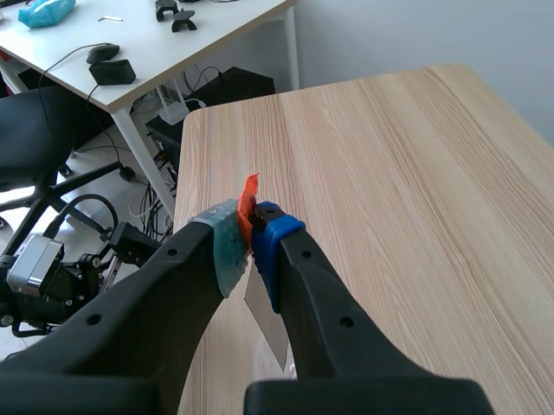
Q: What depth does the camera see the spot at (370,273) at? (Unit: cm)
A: 42.5 cm
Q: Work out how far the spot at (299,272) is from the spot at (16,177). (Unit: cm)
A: 131.8 cm
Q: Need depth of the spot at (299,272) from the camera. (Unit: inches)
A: 3.2 in
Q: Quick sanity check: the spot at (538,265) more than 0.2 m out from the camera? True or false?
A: true
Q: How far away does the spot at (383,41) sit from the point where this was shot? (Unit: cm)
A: 98.5 cm
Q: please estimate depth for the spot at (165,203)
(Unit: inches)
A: 41.1 in
